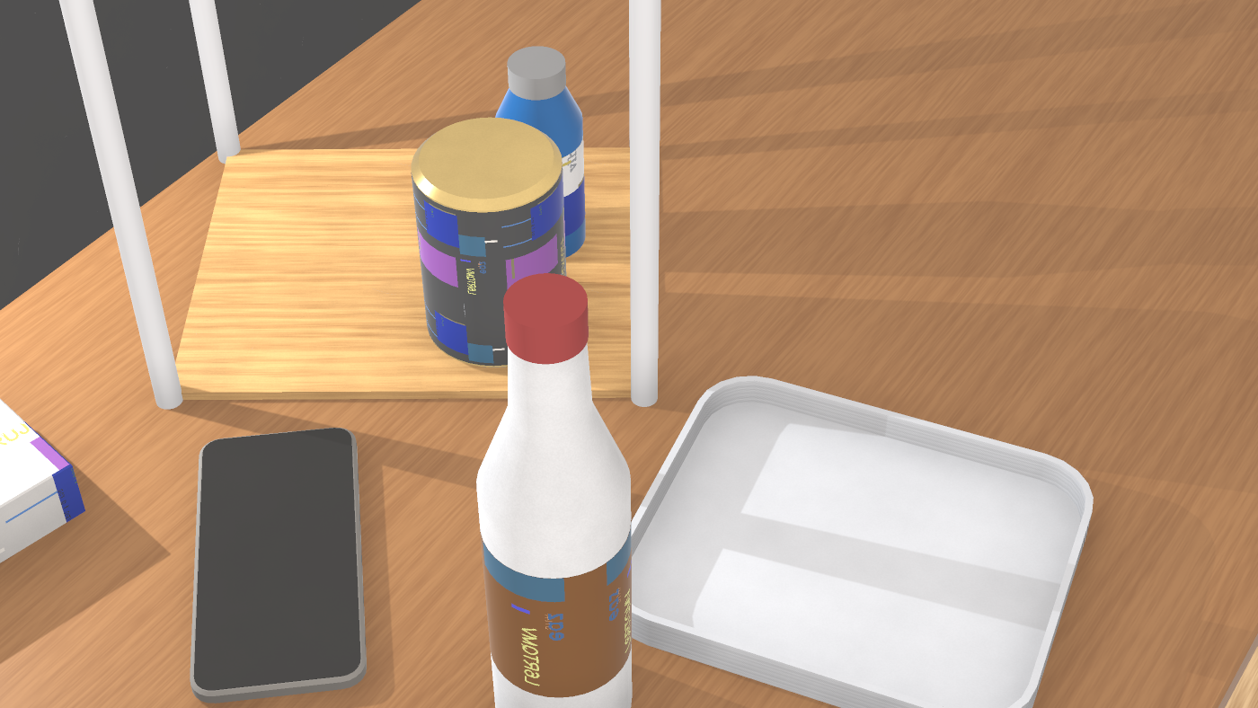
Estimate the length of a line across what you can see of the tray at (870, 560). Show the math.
Physical size ≈ 19.7 cm
Edge pixels: (644, 498), (1061, 613)
Size in the image = sqrt((1061 - 644)^2 + (613 - 498)^2) = 433 px
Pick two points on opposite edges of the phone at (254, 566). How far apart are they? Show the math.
Physical size ≈ 7.7 cm
Edge pixels: (194, 569), (362, 561)
Size in the image = sqrt((362 - 194)^2 + (569 - 561)^2) = 168 px
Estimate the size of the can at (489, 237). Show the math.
Physical size ≈ 12.6 cm
Edge pixels: (485, 117), (494, 366)
Size in the image = sqrt((494 - 485)^2 + (366 - 117)^2) = 249 px
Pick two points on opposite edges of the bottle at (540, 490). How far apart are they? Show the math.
Physical size ≈ 5.8 cm
Edge pixels: (477, 492), (630, 489)
Size in the image = sqrt((630 - 477)^2 + (492 - 489)^2) = 153 px
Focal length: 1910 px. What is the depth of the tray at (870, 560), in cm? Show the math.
Distance from the camera = focal length * physical size / size in the image = 1910 * 19.7 / 433 = 86.9 cm
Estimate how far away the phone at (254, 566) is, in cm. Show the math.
Distance from the camera = focal length * physical size / size in the image = 1910 * 7.7 / 168 = 87.5 cm
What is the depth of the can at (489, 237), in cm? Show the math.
Distance from the camera = focal length * physical size / size in the image = 1910 * 12.6 / 249 = 96.7 cm
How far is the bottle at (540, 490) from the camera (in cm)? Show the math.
Distance from the camera = focal length * physical size / size in the image = 1910 * 5.8 / 153 = 72.4 cm
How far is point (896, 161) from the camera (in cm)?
111.8
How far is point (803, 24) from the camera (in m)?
1.224
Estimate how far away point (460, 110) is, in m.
1.157
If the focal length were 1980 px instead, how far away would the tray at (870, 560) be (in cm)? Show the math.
Distance from the camera = focal length * physical size / size in the image = 1980 * 19.7 / 433 = 90.1 cm
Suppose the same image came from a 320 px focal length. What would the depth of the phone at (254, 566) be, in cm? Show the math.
Distance from the camera = focal length * physical size / size in the image = 320 * 7.7 / 168 = 14.7 cm
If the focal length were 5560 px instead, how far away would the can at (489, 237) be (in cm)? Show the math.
Distance from the camera = focal length * physical size / size in the image = 5560 * 12.6 / 249 = 281.3 cm
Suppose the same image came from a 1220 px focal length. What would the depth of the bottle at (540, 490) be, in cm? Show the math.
Distance from the camera = focal length * physical size / size in the image = 1220 * 5.8 / 153 = 46.2 cm
